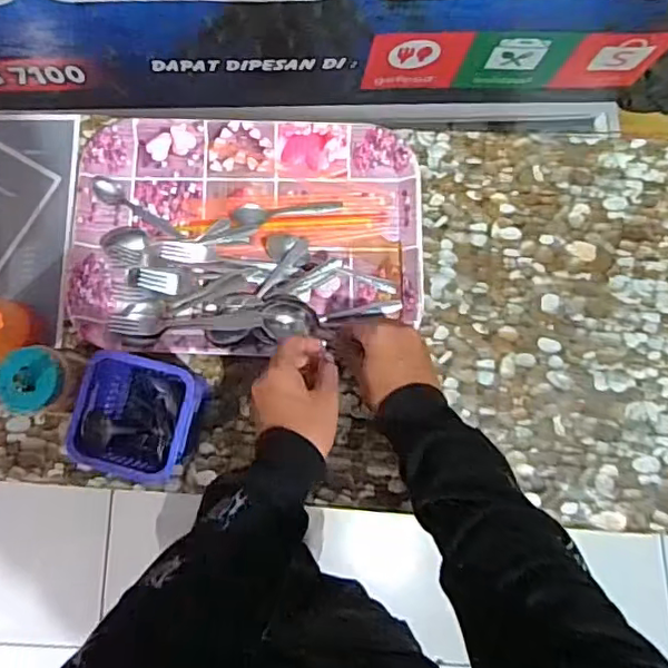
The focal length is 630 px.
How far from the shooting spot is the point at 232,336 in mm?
729

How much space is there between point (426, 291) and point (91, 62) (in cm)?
93.4

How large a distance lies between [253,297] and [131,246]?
15.6cm

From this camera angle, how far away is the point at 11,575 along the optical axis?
4.658 ft

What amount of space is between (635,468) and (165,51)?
108.0 centimetres

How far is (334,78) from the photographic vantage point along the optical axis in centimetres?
136.0

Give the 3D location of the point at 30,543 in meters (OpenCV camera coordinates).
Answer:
(-0.698, 0.460, 1.427)

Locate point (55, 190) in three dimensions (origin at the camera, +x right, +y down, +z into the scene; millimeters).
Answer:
(-352, -182, 727)

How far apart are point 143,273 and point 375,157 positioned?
320 mm

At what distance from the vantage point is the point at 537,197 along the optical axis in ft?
2.63

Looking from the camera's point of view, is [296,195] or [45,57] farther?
[45,57]

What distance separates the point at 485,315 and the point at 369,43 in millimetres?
733

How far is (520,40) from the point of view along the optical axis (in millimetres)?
1249

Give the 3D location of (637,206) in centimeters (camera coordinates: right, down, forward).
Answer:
(35.8, -16.6, 81.0)

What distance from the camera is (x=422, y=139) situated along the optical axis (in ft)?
2.59

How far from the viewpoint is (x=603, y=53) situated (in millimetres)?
1331

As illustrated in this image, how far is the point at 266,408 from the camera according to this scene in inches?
23.61

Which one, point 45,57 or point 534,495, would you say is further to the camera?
point 45,57

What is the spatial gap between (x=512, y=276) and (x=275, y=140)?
12.96 inches

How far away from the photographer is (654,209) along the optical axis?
2.663ft
